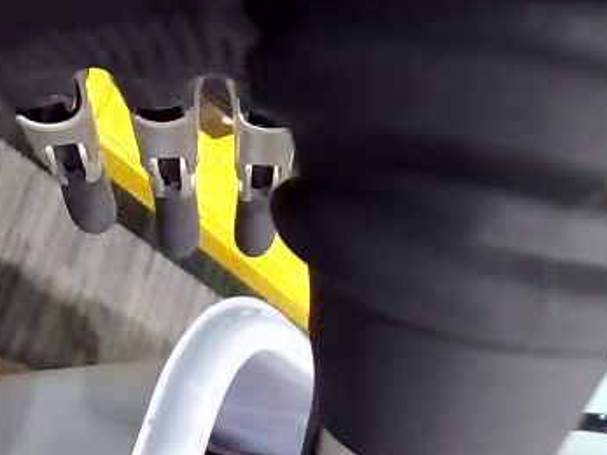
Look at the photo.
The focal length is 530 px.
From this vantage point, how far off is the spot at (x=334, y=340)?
5.8 centimeters
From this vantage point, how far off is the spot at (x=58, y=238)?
69.5 centimeters
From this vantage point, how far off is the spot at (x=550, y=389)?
5.1 centimeters
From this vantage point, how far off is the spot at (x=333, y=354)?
5.9 centimeters
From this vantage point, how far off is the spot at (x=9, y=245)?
63.8 centimeters
